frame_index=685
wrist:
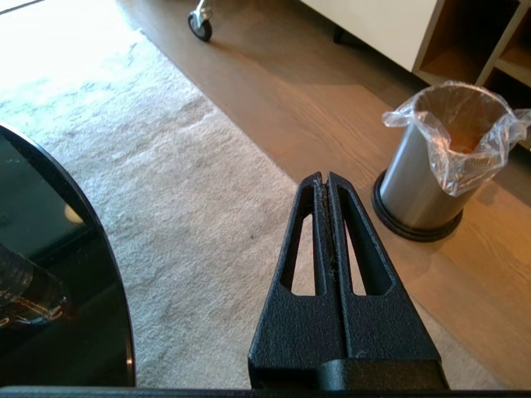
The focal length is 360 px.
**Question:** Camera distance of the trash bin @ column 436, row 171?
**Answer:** 0.591 meters

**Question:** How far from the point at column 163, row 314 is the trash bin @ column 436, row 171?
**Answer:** 0.621 meters

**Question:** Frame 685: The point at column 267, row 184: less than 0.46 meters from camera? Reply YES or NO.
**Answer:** NO

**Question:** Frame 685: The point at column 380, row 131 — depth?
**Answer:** 1.064 meters

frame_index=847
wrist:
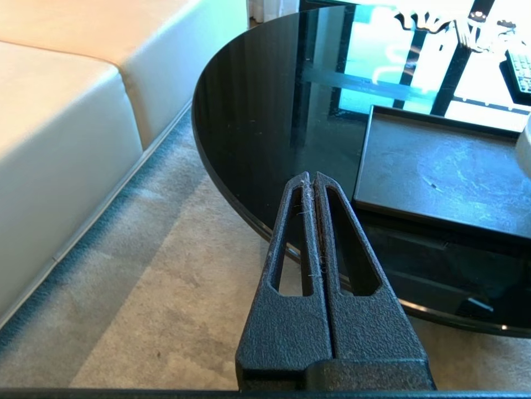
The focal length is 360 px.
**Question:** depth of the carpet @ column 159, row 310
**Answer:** 0.863 meters

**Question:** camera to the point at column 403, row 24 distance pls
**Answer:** 0.942 meters

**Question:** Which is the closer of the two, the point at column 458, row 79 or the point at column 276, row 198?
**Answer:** the point at column 276, row 198

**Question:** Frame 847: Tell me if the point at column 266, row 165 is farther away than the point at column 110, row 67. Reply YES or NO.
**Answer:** NO

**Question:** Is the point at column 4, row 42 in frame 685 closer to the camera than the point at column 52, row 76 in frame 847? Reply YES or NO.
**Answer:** NO

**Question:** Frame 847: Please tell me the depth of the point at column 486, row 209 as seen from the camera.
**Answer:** 0.485 meters

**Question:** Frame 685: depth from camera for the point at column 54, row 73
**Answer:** 1.256 meters

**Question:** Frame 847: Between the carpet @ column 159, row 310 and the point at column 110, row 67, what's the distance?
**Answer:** 0.572 meters

